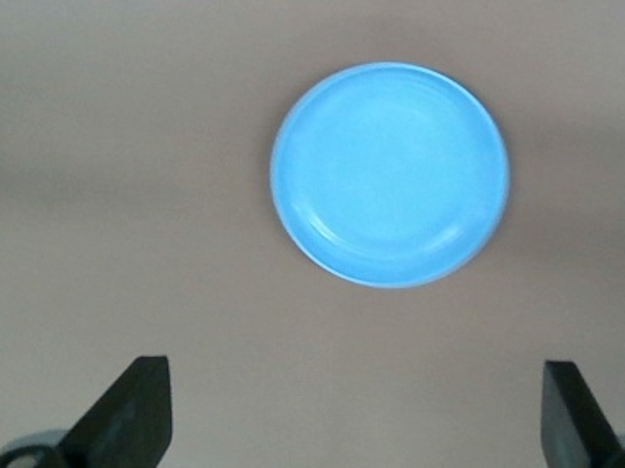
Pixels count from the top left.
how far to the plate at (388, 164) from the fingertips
15.4 inches

